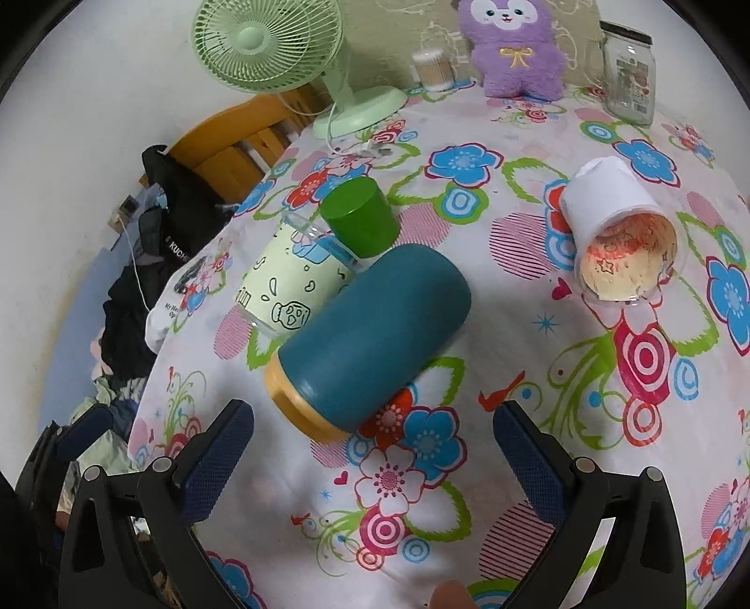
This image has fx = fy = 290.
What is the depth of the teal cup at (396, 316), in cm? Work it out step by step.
Real size ≈ 10.0 cm
Endpoints: (301, 402), (454, 264)
Apparent size = √((454 − 301)² + (402 − 264)²) = 206 px
Distance = focal length × real size ÷ apparent size = 290 × 10.0 ÷ 206 = 14.1 cm
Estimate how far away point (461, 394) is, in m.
0.15
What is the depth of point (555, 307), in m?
0.15
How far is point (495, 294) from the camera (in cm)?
17.0
